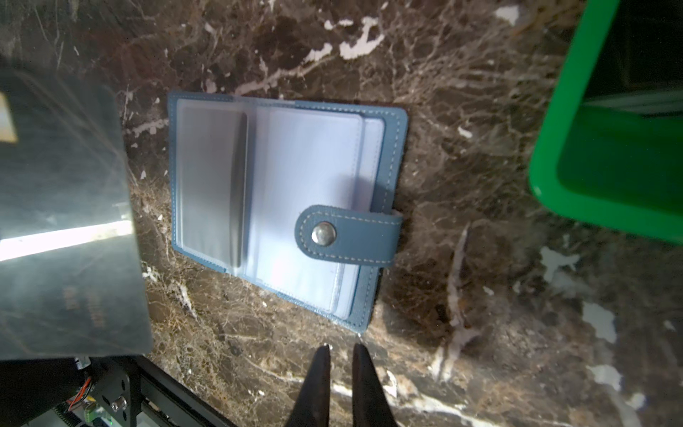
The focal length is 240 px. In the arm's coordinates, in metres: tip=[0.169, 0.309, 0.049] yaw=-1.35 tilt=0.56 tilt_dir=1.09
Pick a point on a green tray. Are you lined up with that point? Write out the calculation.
Green tray: at (605, 169)
Spot straight below the gripper: (363, 319)
Offset right in the image ~ 0.086 m
Offset up in the image ~ 0.068 m
Image right, in the arm's axes = (cos(yaw), sin(yaw)) = (cos(-1.35), sin(-1.35)) = (0.219, -0.976)
Image up, in the arm's axes = (-sin(yaw), cos(yaw)) = (0.976, 0.219)
Move = offset right * image right + offset up * image up = 0.086 * (0.219, -0.976) + 0.068 * (0.976, 0.219) = (0.085, -0.069) m
Goal = tip + move = (0.169, 0.309) + (0.085, -0.069) = (0.254, 0.240) m
Length of the move = sqrt(0.085**2 + (-0.069)**2) = 0.109 m
Lined up (within 0.02 m)? 0.109 >= 0.02, so no
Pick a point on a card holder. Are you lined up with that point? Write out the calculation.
Card holder: at (276, 168)
Spot straight below the gripper: (363, 319)
Offset right in the image ~ -0.047 m
Offset up in the image ~ 0.073 m
Image right, in the arm's axes = (cos(yaw), sin(yaw)) = (cos(-1.35), sin(-1.35)) = (0.219, -0.976)
Image up, in the arm's axes = (-sin(yaw), cos(yaw)) = (0.976, 0.219)
Move = offset right * image right + offset up * image up = -0.047 * (0.219, -0.976) + 0.073 * (0.976, 0.219) = (0.061, 0.062) m
Goal = tip + move = (0.169, 0.309) + (0.061, 0.062) = (0.230, 0.371) m
Length of the move = sqrt(0.061**2 + 0.062**2) = 0.087 m
Lined up (within 0.02 m)? 0.087 >= 0.02, so no
